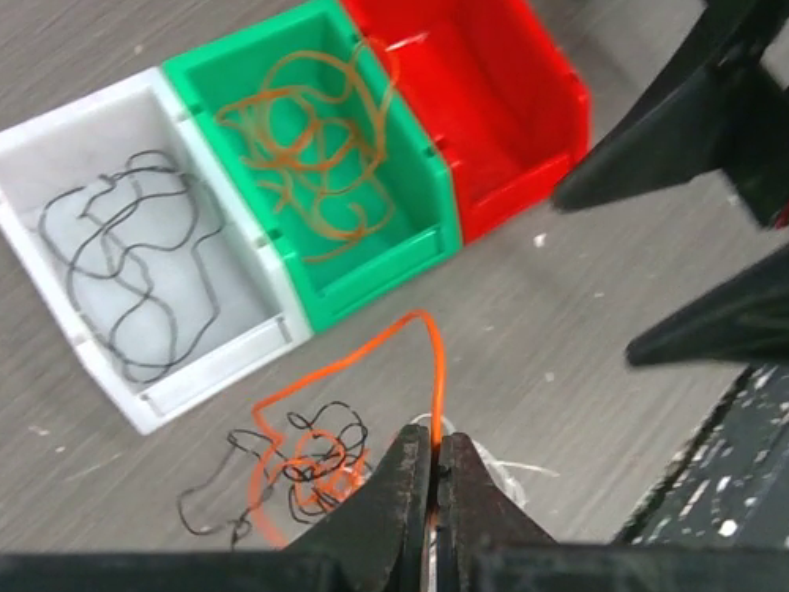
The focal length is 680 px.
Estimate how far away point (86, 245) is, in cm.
44.5
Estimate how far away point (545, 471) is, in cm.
49.8
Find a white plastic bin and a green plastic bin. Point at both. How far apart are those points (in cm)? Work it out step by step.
White plastic bin: pixel (177, 286), depth ~ 45.5 cm
Green plastic bin: pixel (215, 74), depth ~ 42.2 cm
Difference across the image ~ 13.3 cm
Depth difference = 45.5 - 42.2 = 3.3 cm
Distance = sqrt(difference across the image**2 + depth difference**2) = sqrt(13.3**2 + 3.3**2) = 13.7 cm
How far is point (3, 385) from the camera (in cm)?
42.4
